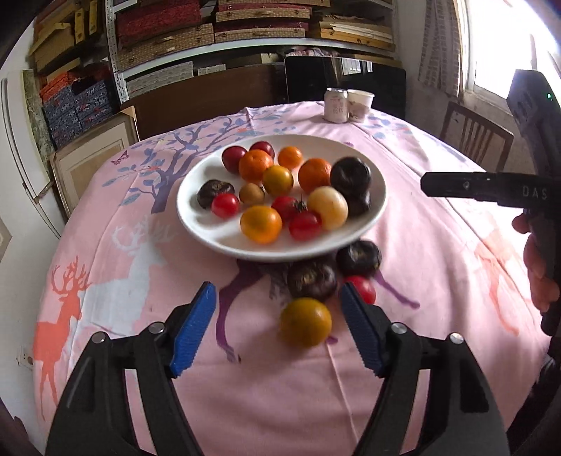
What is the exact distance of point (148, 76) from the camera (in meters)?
0.80

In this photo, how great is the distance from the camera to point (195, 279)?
195mm

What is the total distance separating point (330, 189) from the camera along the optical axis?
0.20m

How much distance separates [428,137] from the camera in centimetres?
41.5

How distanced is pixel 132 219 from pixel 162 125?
0.99 meters

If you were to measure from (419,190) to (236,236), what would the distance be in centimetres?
27.7

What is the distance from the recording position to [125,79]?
29.07 inches

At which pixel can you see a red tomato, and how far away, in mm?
[364,288], 154 mm

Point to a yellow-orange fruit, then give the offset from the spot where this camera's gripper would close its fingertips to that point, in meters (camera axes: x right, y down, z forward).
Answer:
[305, 322], offset (0.019, 0.025, 0.001)

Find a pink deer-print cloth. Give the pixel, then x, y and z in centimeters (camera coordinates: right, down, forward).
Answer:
(438, 245), at (18.7, 1.7, 19.9)

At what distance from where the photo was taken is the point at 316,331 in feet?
0.42

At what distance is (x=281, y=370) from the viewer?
134 mm

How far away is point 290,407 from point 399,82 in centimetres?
178.8

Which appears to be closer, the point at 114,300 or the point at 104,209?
the point at 114,300

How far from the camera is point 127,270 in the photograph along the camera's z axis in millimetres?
199

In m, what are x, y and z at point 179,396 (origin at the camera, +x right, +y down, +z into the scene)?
(-0.075, 0.126, 0.115)

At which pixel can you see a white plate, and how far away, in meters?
(196, 214), 0.239 meters

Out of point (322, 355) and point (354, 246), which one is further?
point (354, 246)

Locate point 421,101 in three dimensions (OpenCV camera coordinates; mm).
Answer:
(1072, -964, 1116)

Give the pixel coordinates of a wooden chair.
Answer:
[474, 133]

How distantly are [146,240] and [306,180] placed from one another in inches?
8.31

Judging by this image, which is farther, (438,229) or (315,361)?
(438,229)
